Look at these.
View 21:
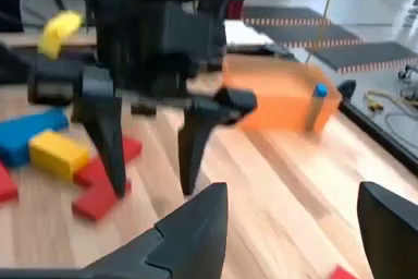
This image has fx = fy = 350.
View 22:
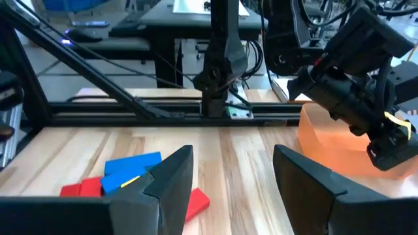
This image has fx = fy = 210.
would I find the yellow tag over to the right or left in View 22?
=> right
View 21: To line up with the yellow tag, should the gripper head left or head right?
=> left
